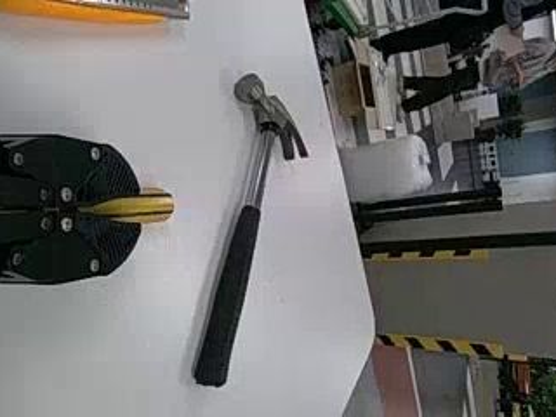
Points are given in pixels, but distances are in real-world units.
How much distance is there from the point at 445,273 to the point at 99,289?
238.6 cm

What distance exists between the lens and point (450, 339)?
2.35 m

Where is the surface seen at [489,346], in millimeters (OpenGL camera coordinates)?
(1224, -805, -2247)

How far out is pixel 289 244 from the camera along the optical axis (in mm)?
384

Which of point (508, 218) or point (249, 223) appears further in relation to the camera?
point (508, 218)

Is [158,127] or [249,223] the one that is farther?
[249,223]

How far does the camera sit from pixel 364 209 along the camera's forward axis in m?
2.65

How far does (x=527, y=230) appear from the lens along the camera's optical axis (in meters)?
2.18

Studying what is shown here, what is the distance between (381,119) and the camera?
2.80m

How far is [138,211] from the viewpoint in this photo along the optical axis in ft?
0.68

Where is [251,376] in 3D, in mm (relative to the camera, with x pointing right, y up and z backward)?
(-23, -137, -307)

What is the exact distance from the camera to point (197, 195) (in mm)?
276

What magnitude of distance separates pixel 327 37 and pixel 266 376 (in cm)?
268.6

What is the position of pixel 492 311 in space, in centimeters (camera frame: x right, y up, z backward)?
(122.1, -59.2, -220.7)

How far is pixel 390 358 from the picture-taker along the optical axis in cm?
310.3

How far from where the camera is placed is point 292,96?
424mm

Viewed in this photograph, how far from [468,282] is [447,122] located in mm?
4527

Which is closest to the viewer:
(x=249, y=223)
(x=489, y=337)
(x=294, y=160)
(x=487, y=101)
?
(x=249, y=223)

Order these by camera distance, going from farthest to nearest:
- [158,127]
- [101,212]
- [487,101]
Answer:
[487,101]
[158,127]
[101,212]

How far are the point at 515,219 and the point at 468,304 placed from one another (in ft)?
1.92

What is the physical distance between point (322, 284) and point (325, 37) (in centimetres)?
253.0

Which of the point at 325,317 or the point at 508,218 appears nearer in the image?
the point at 325,317

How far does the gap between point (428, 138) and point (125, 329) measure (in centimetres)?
605.9
